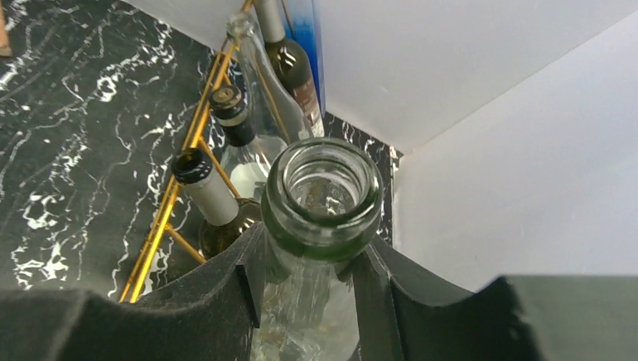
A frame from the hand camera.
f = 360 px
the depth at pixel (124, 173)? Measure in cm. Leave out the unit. 45.7
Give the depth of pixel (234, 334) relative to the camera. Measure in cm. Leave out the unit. 8.4
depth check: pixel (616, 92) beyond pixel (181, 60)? No
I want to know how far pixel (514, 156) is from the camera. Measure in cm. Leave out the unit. 58.1
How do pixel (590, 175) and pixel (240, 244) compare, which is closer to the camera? pixel (240, 244)
